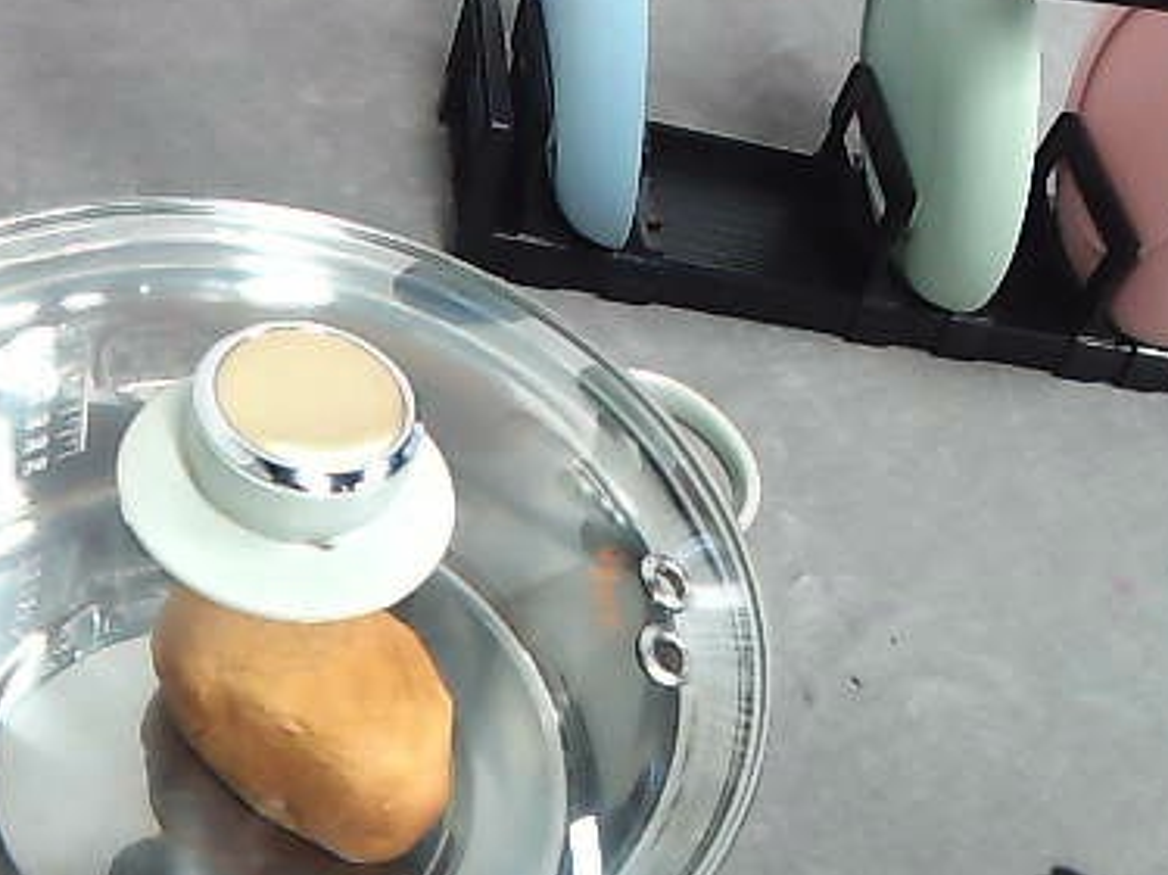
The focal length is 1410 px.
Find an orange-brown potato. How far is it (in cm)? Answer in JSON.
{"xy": [306, 723], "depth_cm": 35.2}
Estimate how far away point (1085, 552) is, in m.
0.64
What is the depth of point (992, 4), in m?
0.56
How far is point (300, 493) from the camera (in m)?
0.28
